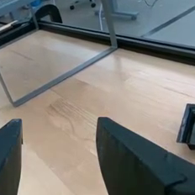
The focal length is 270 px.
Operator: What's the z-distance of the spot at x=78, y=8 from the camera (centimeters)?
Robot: That's 358.7 cm.
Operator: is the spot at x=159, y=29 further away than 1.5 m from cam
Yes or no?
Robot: yes
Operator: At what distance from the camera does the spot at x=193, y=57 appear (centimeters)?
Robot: The spot at x=193, y=57 sits about 42.4 cm away.
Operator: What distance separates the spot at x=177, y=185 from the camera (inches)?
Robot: The depth is 2.5 in.
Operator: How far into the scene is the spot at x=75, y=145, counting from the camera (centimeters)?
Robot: Close to 32.8 cm.
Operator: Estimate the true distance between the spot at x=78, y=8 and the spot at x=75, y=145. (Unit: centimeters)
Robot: Close to 349.4 cm.
